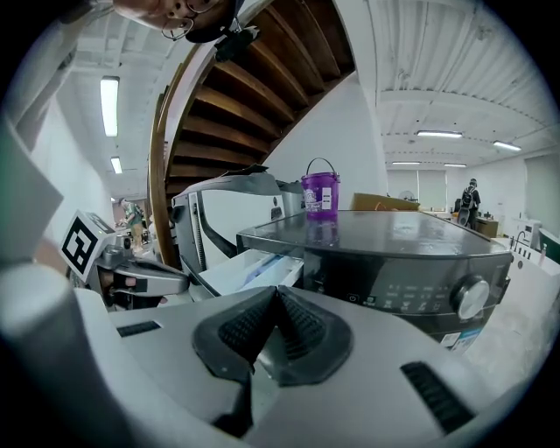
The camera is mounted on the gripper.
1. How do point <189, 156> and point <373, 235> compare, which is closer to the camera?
Point <373, 235>
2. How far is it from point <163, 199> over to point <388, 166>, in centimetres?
Around 678.3 cm
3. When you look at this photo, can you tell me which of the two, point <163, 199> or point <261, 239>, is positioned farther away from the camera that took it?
Point <163, 199>
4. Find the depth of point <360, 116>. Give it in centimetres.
Around 113.5 cm
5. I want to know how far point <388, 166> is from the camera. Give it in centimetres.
Around 429.9 cm
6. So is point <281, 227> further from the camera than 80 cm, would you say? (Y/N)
N
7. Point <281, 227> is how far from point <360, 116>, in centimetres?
Around 169.8 cm
